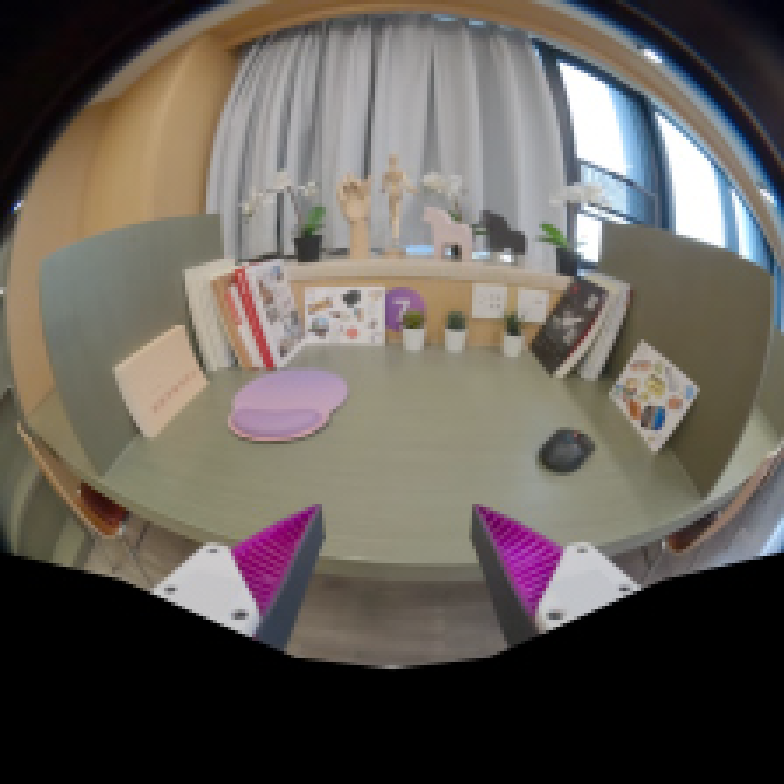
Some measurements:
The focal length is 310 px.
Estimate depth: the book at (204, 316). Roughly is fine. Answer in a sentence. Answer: The book at (204, 316) appears at a camera distance of 61 cm.
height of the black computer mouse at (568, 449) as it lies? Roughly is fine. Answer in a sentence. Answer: In this pose, the height of the black computer mouse at (568, 449) is 4 cm.
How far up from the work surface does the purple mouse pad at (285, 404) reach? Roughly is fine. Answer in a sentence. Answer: In this pose, the height of the purple mouse pad at (285, 404) is 2 cm.
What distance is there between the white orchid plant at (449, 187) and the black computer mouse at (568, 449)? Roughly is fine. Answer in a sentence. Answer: From the white orchid plant at (449, 187) to the black computer mouse at (568, 449) it is 76 cm.
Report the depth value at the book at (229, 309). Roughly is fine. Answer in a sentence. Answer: The book at (229, 309) appears at a camera distance of 60 cm.
